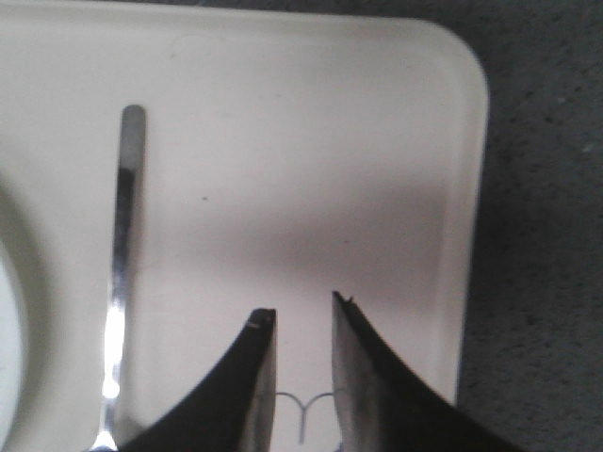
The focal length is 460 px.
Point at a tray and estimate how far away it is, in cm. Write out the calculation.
Position in the image: (315, 141)
Endpoints: (24, 226), (472, 226)
Apparent size = 472 - 24 = 448 px
Physical size: about 19.1 cm
Distance = focal length * physical size / apparent size = 460 * 19.1 / 448 = 19.6 cm
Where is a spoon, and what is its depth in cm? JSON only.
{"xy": [133, 117], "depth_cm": 19.5}
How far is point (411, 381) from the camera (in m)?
0.079
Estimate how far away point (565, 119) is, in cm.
20.3
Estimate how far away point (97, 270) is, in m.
0.199
